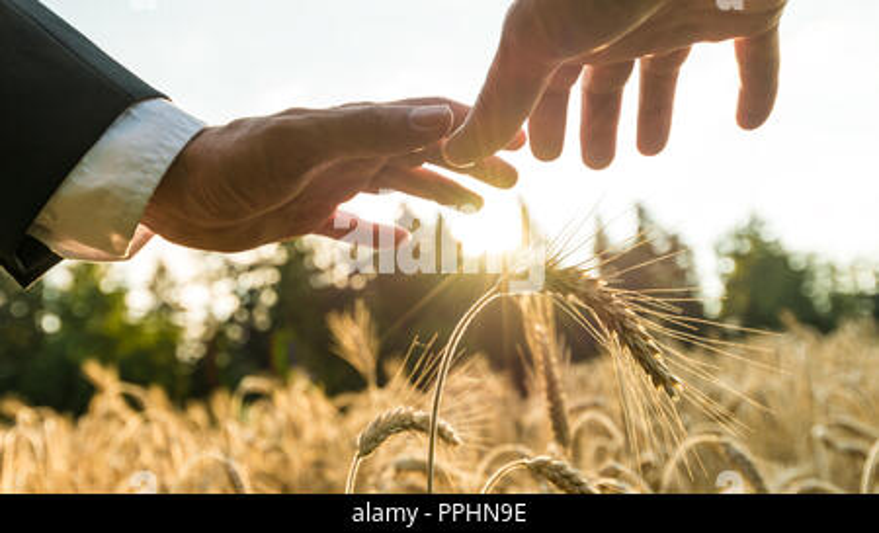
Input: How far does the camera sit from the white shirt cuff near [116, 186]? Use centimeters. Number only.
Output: 45
